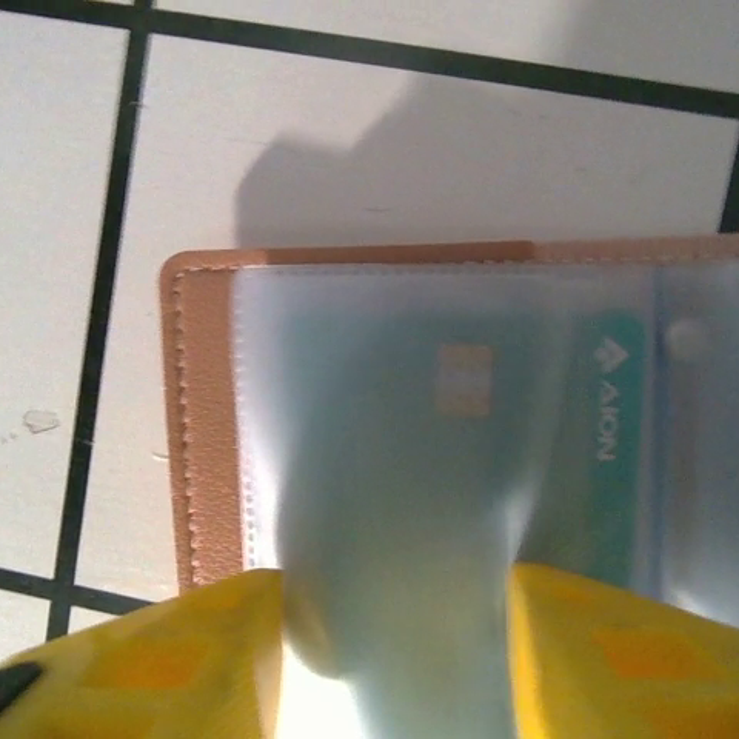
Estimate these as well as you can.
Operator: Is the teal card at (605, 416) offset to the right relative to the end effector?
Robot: Yes.
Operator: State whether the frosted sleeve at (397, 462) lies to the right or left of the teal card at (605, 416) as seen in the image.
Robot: Left.
